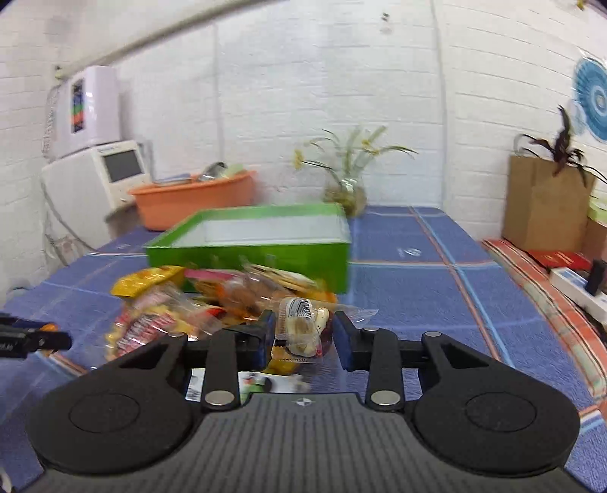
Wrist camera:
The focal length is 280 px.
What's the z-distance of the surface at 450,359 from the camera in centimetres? 7.4
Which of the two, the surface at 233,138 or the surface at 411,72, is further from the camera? surface at 233,138
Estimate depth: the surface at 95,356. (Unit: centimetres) 23.2
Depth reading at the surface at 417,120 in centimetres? 67.2
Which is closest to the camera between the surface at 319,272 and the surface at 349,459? surface at 349,459
